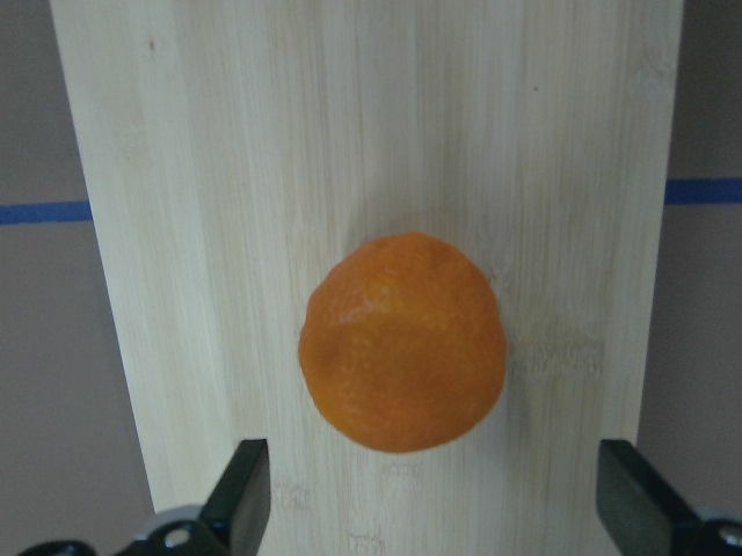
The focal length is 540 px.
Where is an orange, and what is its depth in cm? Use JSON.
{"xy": [402, 348], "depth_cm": 16.3}
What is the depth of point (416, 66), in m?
0.201
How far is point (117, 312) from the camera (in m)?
0.262
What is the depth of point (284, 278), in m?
0.239
